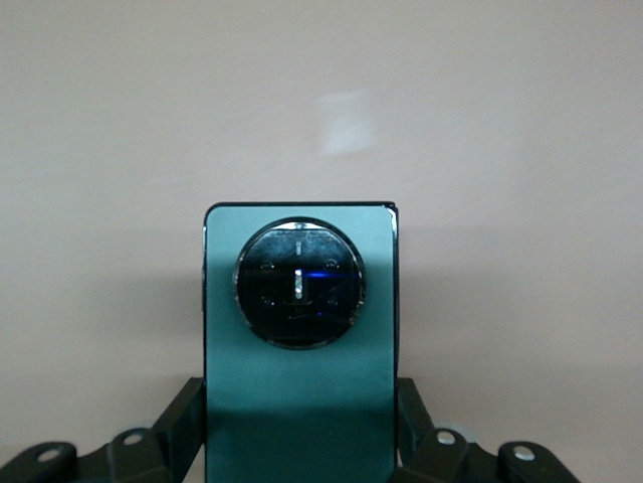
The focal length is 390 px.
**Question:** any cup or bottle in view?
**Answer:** No, none in view.

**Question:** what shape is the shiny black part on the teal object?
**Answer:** It's round, like a disc.

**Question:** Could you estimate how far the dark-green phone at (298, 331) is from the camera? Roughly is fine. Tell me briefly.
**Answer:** The dark-green phone at (298, 331) sits 128 millimeters from the camera.

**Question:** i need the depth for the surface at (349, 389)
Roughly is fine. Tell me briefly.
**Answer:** The depth of the surface at (349, 389) is 134 millimeters.

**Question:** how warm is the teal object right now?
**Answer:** Can't tell its temperature from a photo.

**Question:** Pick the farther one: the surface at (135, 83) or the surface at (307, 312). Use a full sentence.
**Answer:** Of the surface at (135, 83) and the surface at (307, 312), the one farther from the camera is the surface at (135, 83).

